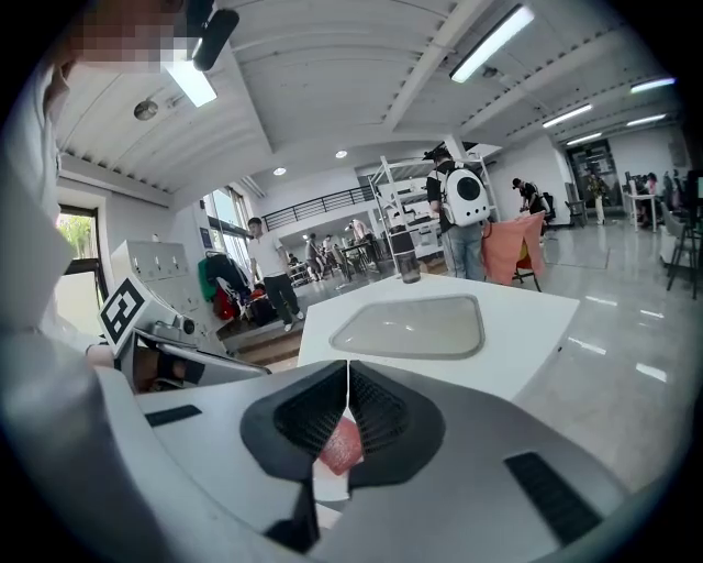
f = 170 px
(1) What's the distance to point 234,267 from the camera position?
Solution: 286.2 centimetres
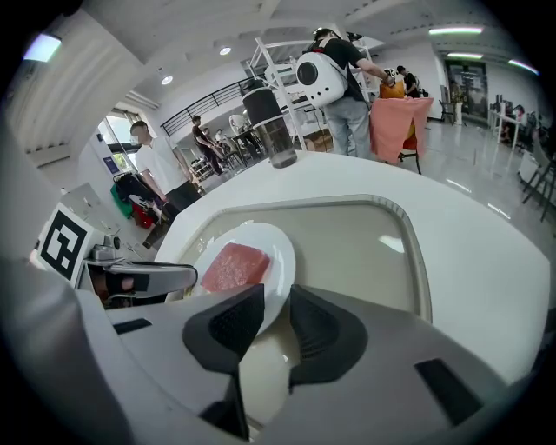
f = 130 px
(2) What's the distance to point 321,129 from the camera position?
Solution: 155.2 centimetres
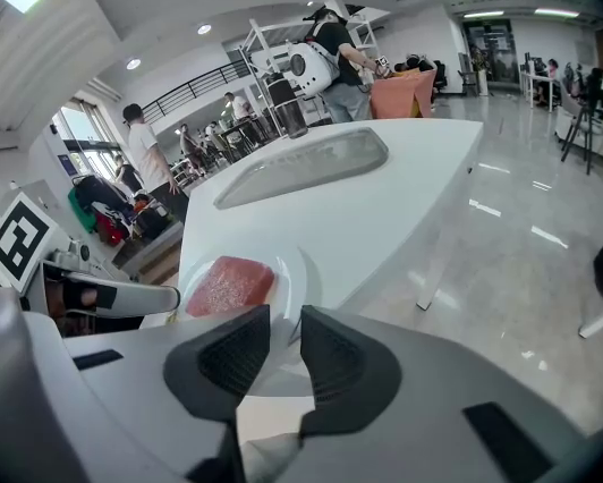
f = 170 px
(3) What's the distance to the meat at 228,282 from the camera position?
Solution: 13.3 centimetres
